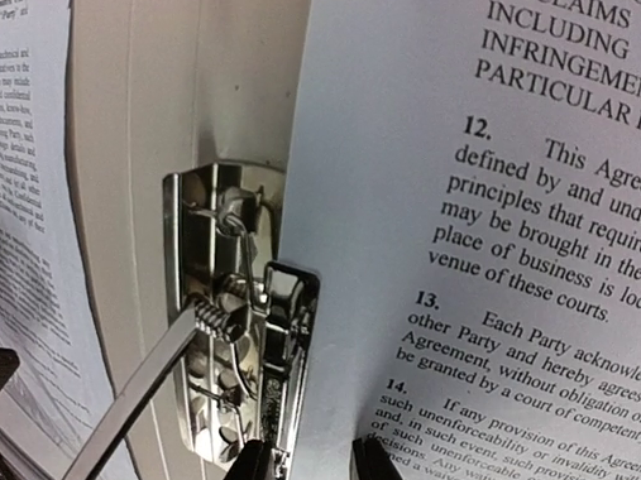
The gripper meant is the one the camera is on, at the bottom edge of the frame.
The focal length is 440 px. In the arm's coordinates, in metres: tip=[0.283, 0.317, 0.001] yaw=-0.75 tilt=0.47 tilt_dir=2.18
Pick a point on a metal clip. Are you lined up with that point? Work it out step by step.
Metal clip: pixel (240, 375)
Going straight down, the gripper lands at: (323, 444)
Error right in the picture ≈ -0.018 m
Error up in the picture ≈ 0.020 m
Picture right, in the arm's axes = (cos(yaw), sin(yaw)) = (cos(-0.75), sin(-0.75)) = (0.732, -0.682)
Picture up, in the arm's axes = (-sin(yaw), cos(yaw)) = (0.682, 0.732)
Move = error right * picture right + error up * picture up = -0.018 * (0.732, -0.682) + 0.020 * (0.682, 0.732) = (0.000, 0.027) m
New position = tip + move = (0.283, 0.317) + (0.000, 0.027) = (0.283, 0.344) m
Distance to move = sqrt(0.000^2 + 0.027^2) = 0.027 m
Lined up (within 0.02 m)? 0.027 >= 0.02, so no
